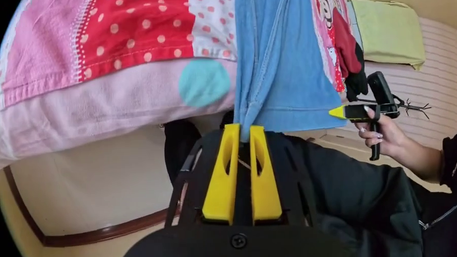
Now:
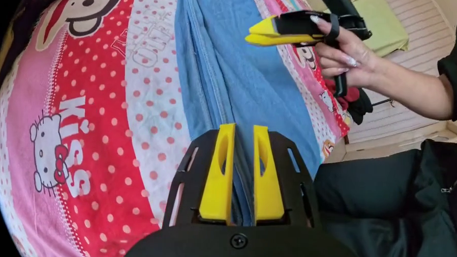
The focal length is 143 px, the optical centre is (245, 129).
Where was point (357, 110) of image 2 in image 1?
[353, 87]
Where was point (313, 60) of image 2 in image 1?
[331, 21]
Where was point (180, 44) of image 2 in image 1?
out of view
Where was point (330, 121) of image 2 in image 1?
[331, 69]
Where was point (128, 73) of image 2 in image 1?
out of view
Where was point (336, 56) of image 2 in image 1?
moved
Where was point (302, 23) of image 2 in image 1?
moved
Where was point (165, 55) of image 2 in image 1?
out of view
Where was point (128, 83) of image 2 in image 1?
out of view
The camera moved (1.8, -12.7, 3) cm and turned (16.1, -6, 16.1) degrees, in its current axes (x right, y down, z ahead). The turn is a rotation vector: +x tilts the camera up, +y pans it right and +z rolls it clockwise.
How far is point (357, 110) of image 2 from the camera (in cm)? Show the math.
In image 1: (353, 87)
Lens distortion: too large to triangulate
Estimated depth: about 61.1 cm
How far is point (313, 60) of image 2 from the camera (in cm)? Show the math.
In image 1: (331, 21)
Lens distortion: too large to triangulate
Estimated depth: about 47.6 cm
